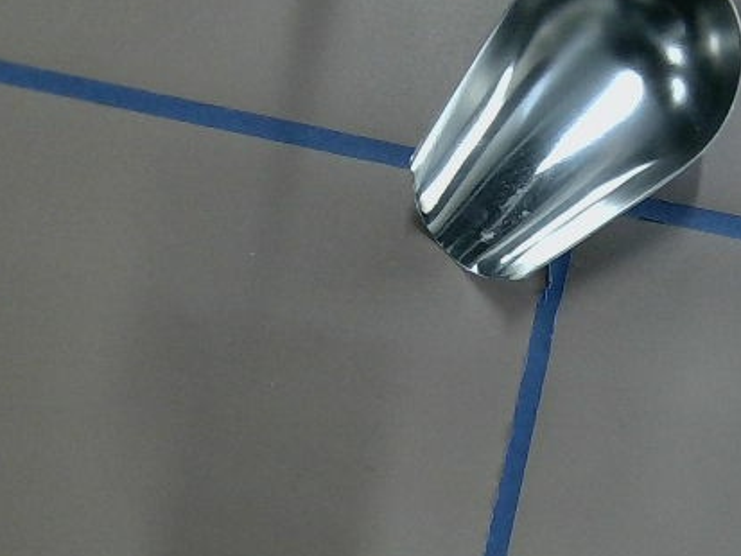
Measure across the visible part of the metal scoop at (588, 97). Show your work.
Physical size: about 9.4 cm
Edge pixels: (495, 32), (686, 165)
Size in pixels = sqrt((686 - 495)^2 + (165 - 32)^2) = 233 px
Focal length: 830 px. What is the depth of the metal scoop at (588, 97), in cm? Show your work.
Depth = focal length * physical size / size in pixels = 830 * 9.4 / 233 = 33.5 cm
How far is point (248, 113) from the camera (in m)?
0.37
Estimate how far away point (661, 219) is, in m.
0.37
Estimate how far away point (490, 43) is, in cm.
33.6
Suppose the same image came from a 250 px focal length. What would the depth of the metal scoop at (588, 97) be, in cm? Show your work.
Depth = focal length * physical size / size in pixels = 250 * 9.4 / 233 = 10.1 cm
